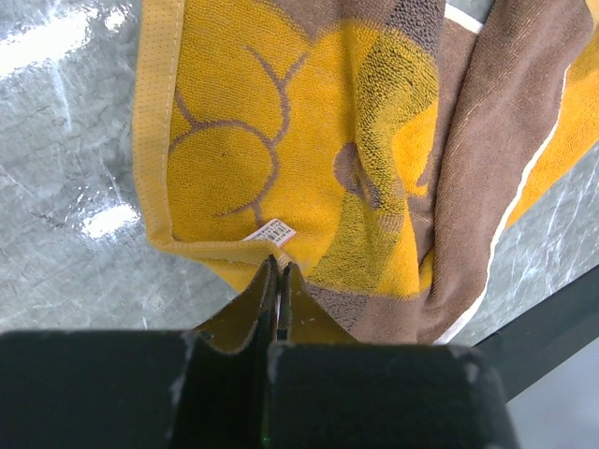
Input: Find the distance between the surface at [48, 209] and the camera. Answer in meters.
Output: 0.164
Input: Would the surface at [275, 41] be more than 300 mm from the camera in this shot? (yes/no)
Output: No
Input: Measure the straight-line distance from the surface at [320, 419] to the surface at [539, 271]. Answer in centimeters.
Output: 37.7
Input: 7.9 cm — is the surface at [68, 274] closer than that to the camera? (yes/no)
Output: No
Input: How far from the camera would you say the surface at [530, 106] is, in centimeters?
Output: 21.8
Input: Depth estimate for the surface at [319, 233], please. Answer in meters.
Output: 0.216
